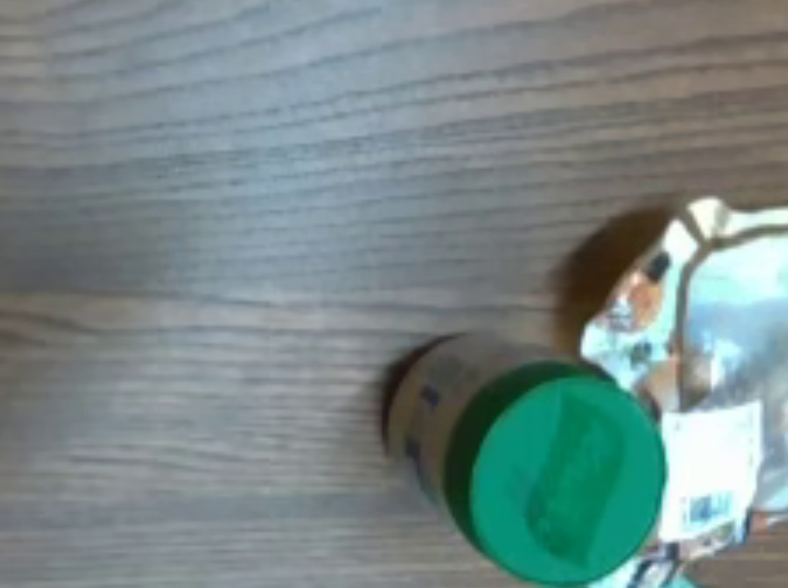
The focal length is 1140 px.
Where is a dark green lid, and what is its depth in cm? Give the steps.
Pixel: (558, 474)
Edges: (461, 428), (652, 523)
Size in the image = √((652 − 461)² + (523 − 428)²) = 213 px
True size ≈ 6.6 cm
Distance from the camera = focal length × true size ÷ size in the image = 1140 × 6.6 ÷ 213 = 35.3 cm
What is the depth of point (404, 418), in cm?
39.2
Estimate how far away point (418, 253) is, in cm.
40.8
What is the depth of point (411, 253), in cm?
40.7
